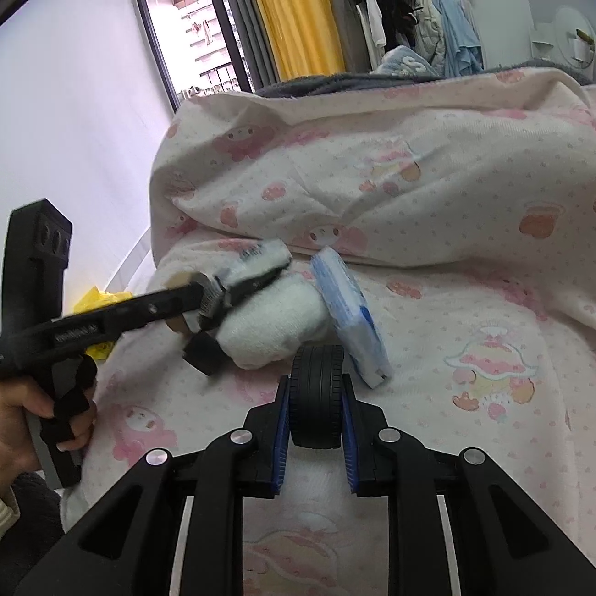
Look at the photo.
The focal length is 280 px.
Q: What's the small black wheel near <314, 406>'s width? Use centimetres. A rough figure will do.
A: ~2 cm
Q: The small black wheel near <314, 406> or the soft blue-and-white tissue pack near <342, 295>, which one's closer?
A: The small black wheel
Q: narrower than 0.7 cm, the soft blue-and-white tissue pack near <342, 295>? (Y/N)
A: N
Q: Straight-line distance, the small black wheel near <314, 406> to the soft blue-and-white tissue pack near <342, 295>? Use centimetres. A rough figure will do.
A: ~6 cm
